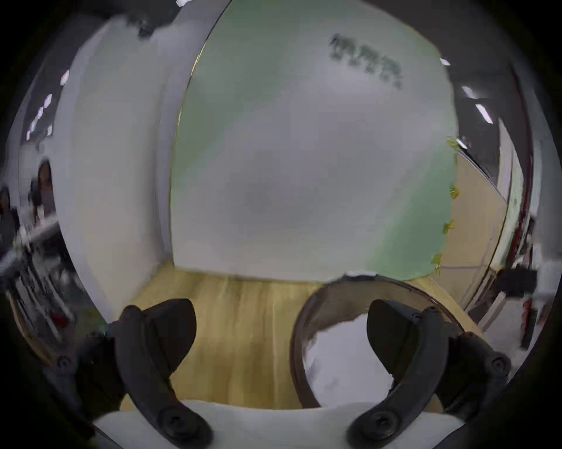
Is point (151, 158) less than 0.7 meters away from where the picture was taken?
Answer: Yep
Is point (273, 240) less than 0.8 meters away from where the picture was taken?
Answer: Yep
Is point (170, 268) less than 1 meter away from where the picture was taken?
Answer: Yep
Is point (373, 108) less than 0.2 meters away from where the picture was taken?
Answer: Nope
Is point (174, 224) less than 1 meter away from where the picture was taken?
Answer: Yep
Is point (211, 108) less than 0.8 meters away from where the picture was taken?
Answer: Yep
